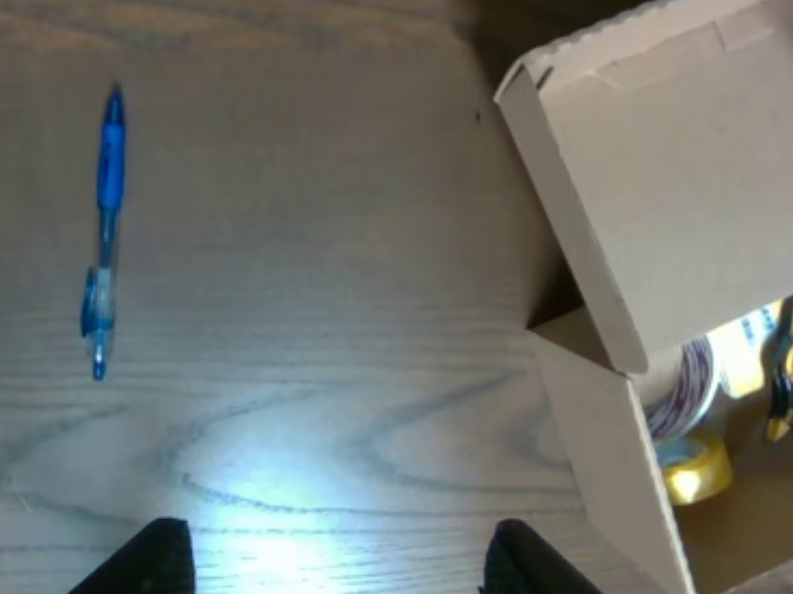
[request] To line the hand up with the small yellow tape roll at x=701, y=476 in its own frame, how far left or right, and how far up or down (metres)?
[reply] The gripper should go 0.204 m to the right and 0.182 m down.
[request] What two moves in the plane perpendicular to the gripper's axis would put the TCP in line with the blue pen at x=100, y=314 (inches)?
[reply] The sideways and vertical offset from the gripper's axis to the blue pen at x=100, y=314 is 4.6 in to the left and 3.4 in down.
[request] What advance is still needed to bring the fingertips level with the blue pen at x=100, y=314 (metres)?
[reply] Close to 0.248 m.
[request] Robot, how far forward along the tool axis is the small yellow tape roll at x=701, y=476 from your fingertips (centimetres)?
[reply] Around 23.6 cm to go.
